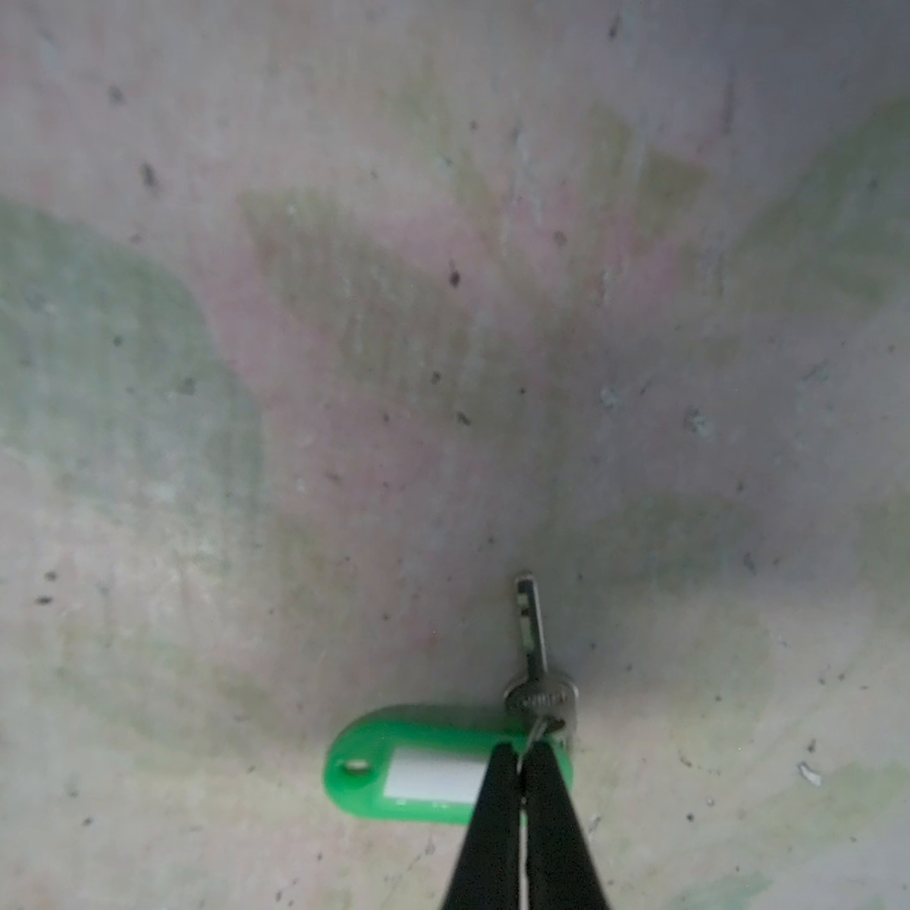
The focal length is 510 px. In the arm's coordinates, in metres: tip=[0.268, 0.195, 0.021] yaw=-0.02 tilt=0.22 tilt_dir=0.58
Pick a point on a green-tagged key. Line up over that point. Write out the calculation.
Green-tagged key: at (400, 774)
Going straight down, the gripper lands at: (503, 728)
Error right in the image ≈ -0.021 m
Error up in the image ≈ -0.004 m
Image right, in the arm's axes = (cos(yaw), sin(yaw)) = (cos(-0.02), sin(-0.02)) = (1.000, -0.020)
Image up, in the arm's axes = (-sin(yaw), cos(yaw)) = (0.020, 1.000)
Move = error right · image right + error up · image up = -0.021 · (1.000, -0.020) + (-0.004) · (0.020, 1.000) = (-0.021, -0.004) m
New position = tip + move = (0.268, 0.195) + (-0.021, -0.004) = (0.247, 0.191) m
Distance to move = √((-0.021)² + (-0.004)²) = 0.021 m
Lined up to begin with (within 0.02 m)? 0.021 ≥ 0.02, so no
